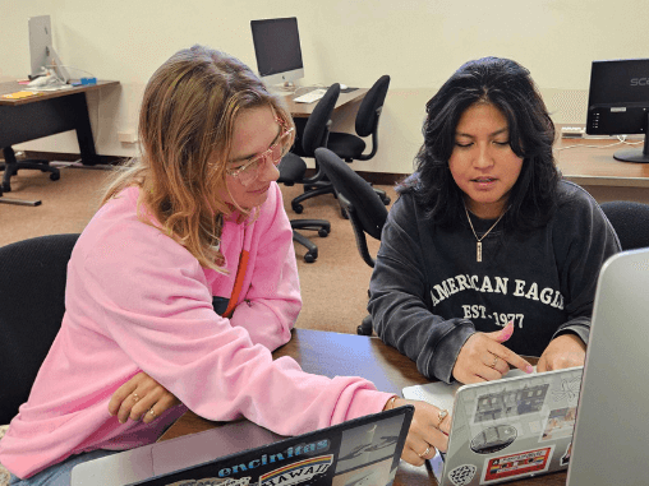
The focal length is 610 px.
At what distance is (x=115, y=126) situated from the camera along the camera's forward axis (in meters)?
5.31

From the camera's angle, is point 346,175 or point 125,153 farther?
point 125,153

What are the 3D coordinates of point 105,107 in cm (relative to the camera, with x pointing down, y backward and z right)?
(-114, -527, -183)

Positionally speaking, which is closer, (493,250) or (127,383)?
(127,383)

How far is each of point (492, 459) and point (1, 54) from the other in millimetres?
5801

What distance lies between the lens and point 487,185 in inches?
44.5

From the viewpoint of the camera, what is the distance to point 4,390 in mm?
1133

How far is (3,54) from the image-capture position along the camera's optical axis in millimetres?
5362

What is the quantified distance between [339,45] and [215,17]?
0.99m

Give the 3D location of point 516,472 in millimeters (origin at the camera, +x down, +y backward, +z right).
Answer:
(280, -733, 234)

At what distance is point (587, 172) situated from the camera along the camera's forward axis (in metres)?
2.23

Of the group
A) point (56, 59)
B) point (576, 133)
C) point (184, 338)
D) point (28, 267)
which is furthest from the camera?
point (56, 59)

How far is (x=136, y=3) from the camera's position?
4.83 metres

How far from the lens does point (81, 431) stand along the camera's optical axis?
0.98 meters

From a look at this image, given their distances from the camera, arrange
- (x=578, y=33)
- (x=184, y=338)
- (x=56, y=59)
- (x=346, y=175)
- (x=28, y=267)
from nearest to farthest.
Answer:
(x=184, y=338), (x=28, y=267), (x=346, y=175), (x=578, y=33), (x=56, y=59)

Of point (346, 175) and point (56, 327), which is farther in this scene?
point (346, 175)

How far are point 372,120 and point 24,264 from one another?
9.98ft

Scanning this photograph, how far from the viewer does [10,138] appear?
461cm

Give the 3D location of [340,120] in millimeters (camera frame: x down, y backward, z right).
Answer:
(-929, -4646, 123)

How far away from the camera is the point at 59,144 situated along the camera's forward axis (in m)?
5.61

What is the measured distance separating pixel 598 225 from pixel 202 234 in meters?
0.73

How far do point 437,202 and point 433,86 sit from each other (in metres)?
3.35

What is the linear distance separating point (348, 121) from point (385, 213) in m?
2.60
